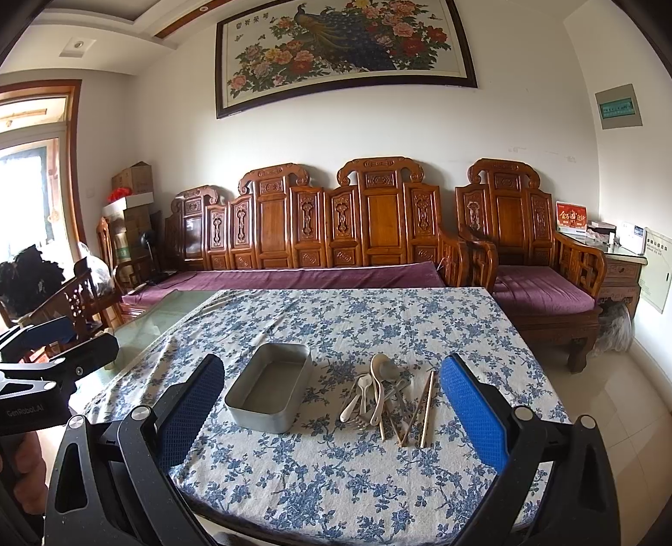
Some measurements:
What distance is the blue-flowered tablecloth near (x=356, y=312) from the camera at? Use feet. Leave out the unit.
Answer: 2.6
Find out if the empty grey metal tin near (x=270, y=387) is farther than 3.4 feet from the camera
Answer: no
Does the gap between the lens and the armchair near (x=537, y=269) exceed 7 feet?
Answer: no
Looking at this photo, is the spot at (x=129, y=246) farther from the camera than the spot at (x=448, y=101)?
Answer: yes
